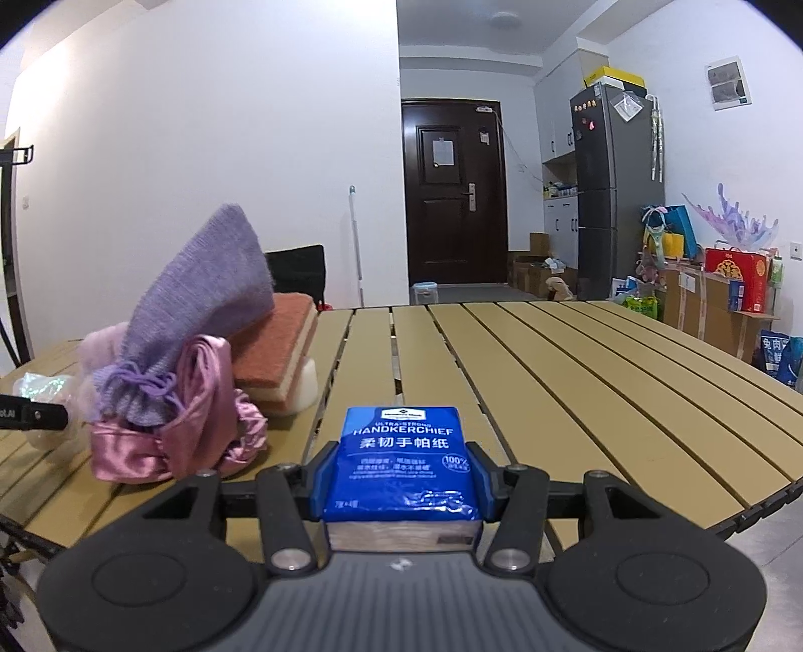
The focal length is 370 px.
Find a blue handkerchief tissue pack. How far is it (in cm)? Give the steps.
Pixel: (403, 462)
Opposite edges: (332, 479), (471, 479)
Size in pixels = 471 - 332 = 139 px
Real size ≈ 4.2 cm
Depth = focal length * real size / size in pixels = 370 * 4.2 / 139 = 11.2 cm
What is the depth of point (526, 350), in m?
0.38
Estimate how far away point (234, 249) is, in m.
0.19
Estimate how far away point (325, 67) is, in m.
1.37
